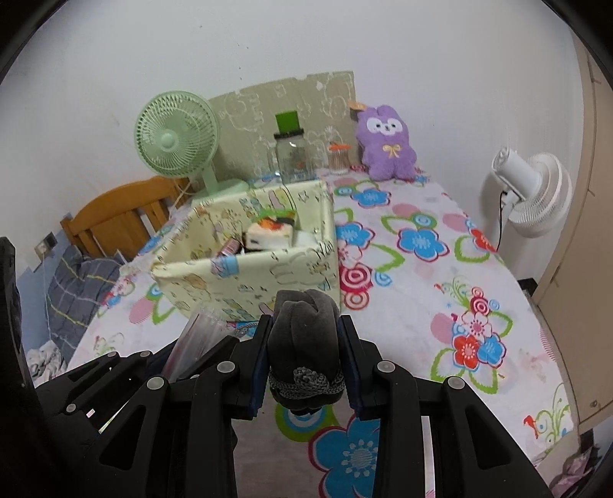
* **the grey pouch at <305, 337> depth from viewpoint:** 8.8 centimeters.
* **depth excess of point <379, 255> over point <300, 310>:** 22.3 centimeters.
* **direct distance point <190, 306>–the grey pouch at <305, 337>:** 20.4 centimeters.
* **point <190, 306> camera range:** 24.3 centimeters.
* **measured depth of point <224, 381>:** 6.8 centimeters.
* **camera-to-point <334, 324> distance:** 9.7 centimeters.
